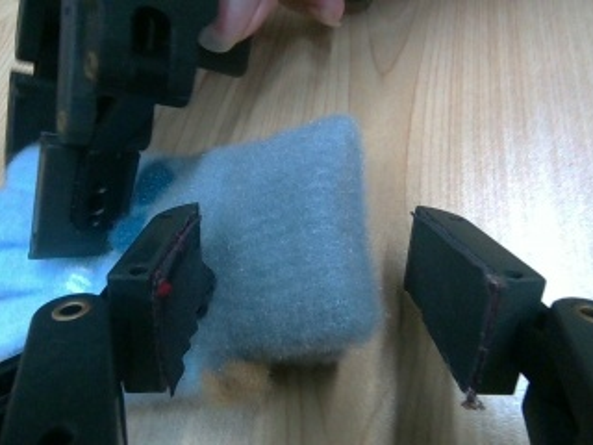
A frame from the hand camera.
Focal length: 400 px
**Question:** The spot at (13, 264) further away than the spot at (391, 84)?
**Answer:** No

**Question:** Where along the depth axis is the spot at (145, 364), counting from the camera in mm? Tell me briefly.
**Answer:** It's about 66 millimetres away.

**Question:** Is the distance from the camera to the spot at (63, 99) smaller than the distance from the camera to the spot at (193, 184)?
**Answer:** Yes

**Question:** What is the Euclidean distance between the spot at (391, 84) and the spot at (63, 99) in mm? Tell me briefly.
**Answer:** They're about 112 millimetres apart.

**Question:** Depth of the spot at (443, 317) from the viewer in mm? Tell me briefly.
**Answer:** Close to 80 millimetres.

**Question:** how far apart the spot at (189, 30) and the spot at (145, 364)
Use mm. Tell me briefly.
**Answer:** Somewhere around 66 millimetres.

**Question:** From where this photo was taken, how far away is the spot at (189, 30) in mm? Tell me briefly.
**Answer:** Depth: 82 millimetres.

